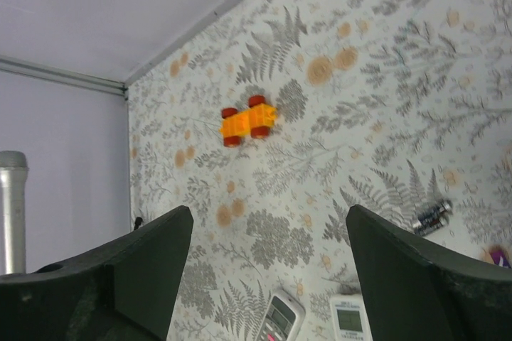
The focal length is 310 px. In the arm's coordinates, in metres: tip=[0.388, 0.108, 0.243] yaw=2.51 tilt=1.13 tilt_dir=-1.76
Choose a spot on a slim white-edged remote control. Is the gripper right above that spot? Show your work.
Slim white-edged remote control: at (286, 314)
Going straight down, the gripper lands at: (424, 204)
Error right in the image ≈ -0.177 m
Error up in the image ≈ -0.151 m
Image right, in the arm's axes = (cos(yaw), sin(yaw)) = (cos(2.51), sin(2.51)) = (-0.807, 0.590)
Image up, in the arm's axes = (-sin(yaw), cos(yaw)) = (-0.590, -0.807)
Move = error right * image right + error up * image up = -0.177 * (-0.807, 0.590) + (-0.151) * (-0.590, -0.807) = (0.232, 0.017) m
Target = tip + move = (0.388, 0.108) + (0.232, 0.017) = (0.620, 0.125) m
Distance to move = sqrt(0.232^2 + 0.017^2) = 0.233 m
Lined up (within 0.02 m)? 0.233 >= 0.02, so no
